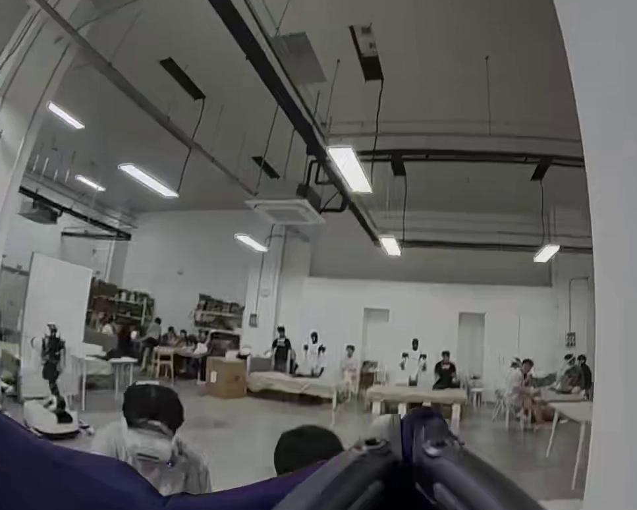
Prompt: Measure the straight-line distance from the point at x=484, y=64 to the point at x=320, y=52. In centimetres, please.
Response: Straight line: 242.1 cm.

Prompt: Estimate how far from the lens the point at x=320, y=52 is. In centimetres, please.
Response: Close to 507.3 cm.

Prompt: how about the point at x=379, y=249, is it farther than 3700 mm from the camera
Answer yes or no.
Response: Yes

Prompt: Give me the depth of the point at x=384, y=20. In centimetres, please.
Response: 425.8 cm or so.

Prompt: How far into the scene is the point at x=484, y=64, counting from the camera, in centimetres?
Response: The point at x=484, y=64 sits about 461.2 cm away.

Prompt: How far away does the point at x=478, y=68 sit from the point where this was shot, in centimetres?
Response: Roughly 471.2 cm from the viewpoint.

